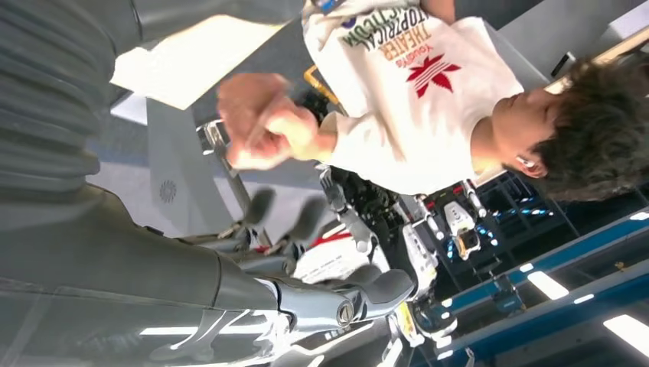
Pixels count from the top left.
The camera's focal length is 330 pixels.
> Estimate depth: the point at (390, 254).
I'd estimate 190.1 centimetres.
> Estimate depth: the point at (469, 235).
I'd estimate 377.4 centimetres.
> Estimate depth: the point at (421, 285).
I'd estimate 183.5 centimetres.
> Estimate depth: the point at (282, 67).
I'd estimate 200.0 centimetres.
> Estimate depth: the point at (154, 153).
I'd estimate 146.6 centimetres.
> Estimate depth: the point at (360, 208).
I'd estimate 197.5 centimetres.
